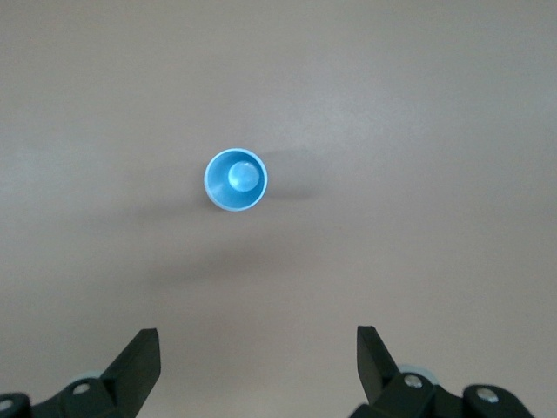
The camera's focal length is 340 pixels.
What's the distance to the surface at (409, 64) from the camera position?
About 508 millimeters.

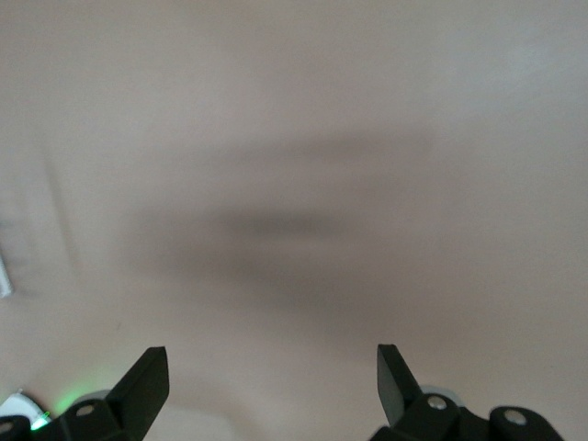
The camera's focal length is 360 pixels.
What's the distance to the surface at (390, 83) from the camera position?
About 422 millimeters.

